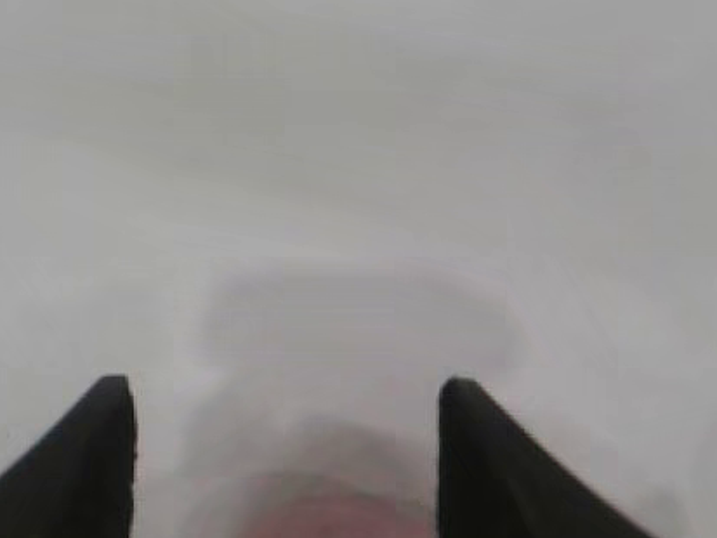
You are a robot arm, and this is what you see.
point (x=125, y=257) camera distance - 10.0 inches
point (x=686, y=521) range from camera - 9.5 inches
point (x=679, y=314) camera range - 9.8 inches
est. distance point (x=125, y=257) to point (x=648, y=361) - 5.8 inches
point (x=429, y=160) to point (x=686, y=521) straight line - 4.5 inches
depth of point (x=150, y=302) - 10.0 inches
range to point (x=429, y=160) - 10.1 inches
